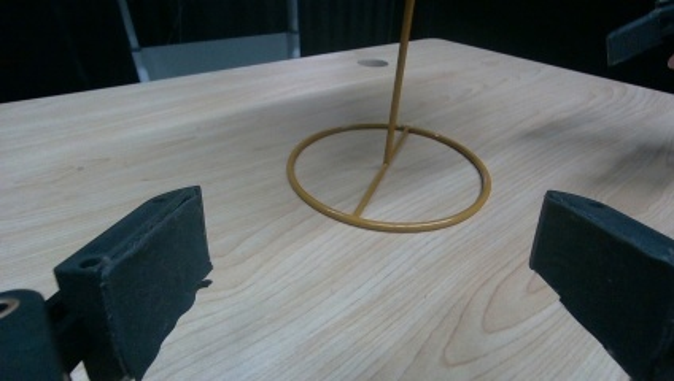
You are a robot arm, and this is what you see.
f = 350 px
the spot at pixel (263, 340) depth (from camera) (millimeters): 156
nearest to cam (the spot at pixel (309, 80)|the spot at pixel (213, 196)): spot at pixel (213, 196)
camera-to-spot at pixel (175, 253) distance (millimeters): 78
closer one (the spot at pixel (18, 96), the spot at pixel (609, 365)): spot at pixel (609, 365)
